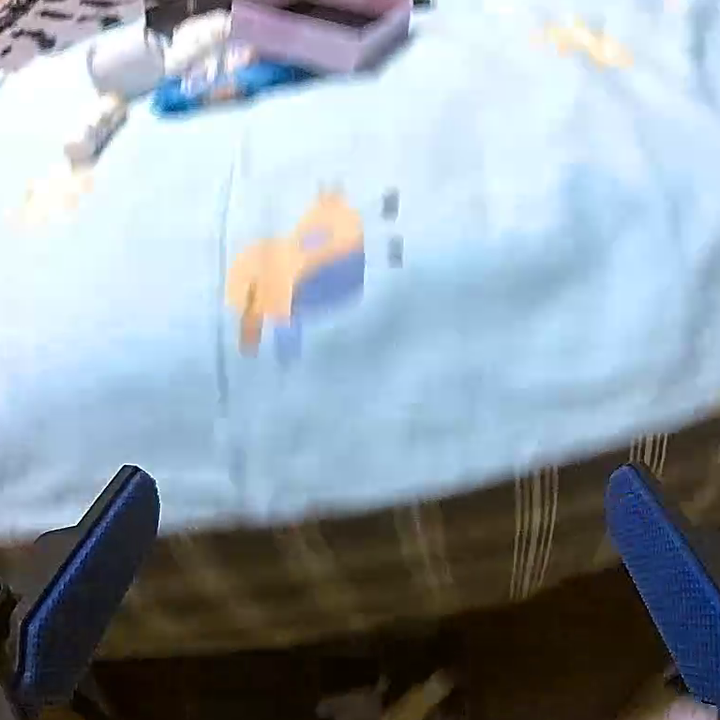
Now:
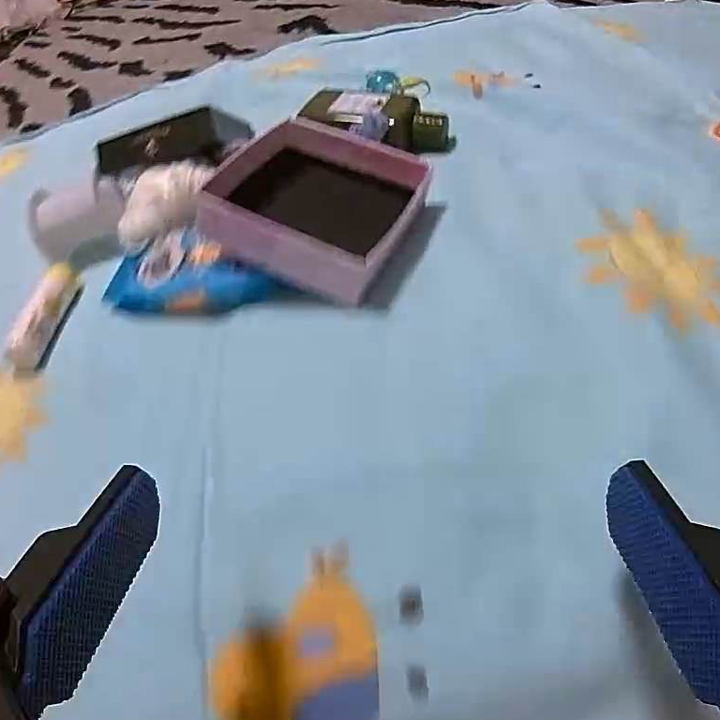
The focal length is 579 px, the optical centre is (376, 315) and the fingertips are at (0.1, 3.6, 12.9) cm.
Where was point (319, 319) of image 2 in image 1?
[325, 86]
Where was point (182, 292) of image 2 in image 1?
[218, 87]
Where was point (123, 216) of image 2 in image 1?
[167, 52]
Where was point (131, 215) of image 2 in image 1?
[175, 51]
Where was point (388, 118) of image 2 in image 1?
out of view
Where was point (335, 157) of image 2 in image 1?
[339, 0]
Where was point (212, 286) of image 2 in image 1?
[243, 78]
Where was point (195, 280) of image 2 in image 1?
[228, 78]
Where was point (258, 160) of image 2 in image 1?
out of view
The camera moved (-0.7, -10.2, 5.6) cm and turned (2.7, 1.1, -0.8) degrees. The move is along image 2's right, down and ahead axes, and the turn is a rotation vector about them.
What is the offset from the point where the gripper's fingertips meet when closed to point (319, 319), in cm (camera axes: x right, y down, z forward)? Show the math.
Same point in image 1: (325, 86)
Lens distortion: too large to triangulate
Depth by eye ≈ 22.1 cm
Right of the camera = (x - centre x) × depth / focal length = (319 - 376) × 22.1 / 579 = -2.2 cm
Down from the camera = (y - centre y) × depth / focal length = (319 - 315) × 22.1 / 579 = 0.2 cm
Offset = (right, down, depth) - fingertips = (-2.2, 0.2, 22.1) - (0.1, 3.6, 12.9) = (-2.3, -3.4, 9.2) cm
Between the fingers? no
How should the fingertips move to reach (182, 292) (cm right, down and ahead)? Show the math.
Same point in image 1: (218, 87)
Lens distortion: too large to triangulate
Depth by eye ≈ 23.9 cm
Right of the camera ≈ -8.3 cm
Down from the camera ≈ -1.0 cm
Offset = (right, down, depth) - fingertips = (-8.3, -1.0, 23.9) - (0.1, 3.6, 12.9) = (-8.4, -4.6, 11.0) cm
Between the fingers? no
